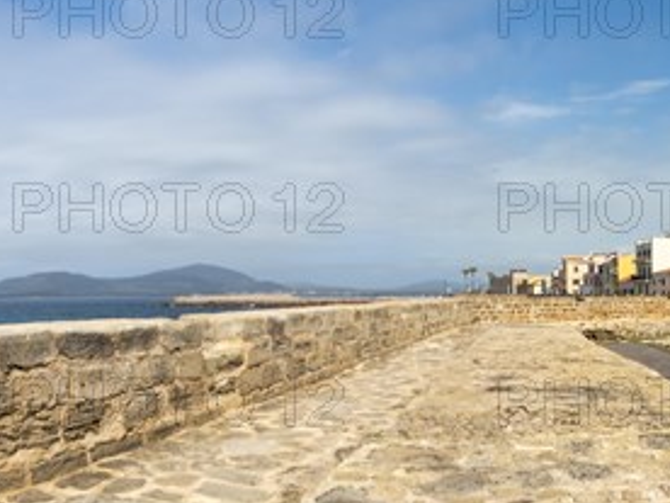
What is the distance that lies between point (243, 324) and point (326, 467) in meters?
2.04

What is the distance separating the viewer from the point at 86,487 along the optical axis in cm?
409

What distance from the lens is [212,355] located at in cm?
594

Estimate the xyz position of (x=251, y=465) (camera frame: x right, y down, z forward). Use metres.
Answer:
(-0.54, 1.35, 4.70)

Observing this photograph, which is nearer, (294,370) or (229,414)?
(229,414)

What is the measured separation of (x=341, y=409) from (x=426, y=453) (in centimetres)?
164

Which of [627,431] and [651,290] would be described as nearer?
[627,431]

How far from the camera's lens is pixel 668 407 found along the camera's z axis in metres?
7.41

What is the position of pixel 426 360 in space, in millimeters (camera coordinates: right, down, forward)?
(1306, 1617, 11273)

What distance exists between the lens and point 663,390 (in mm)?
8549

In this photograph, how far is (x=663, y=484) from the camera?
468 cm

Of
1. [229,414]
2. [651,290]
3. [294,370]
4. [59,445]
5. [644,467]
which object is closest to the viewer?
[59,445]

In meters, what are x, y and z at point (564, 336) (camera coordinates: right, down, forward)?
(5.14, 1.94, 17.75)

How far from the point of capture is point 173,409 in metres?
5.35

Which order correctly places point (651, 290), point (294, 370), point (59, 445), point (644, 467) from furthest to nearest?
point (651, 290) > point (294, 370) > point (644, 467) > point (59, 445)

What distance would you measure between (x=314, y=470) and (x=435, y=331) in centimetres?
1321

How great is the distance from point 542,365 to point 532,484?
6461mm

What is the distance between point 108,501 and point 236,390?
7.96ft

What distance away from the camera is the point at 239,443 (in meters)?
5.22

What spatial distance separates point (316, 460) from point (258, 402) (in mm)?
1867

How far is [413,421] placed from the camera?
6280 mm

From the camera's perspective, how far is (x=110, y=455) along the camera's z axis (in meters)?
4.67
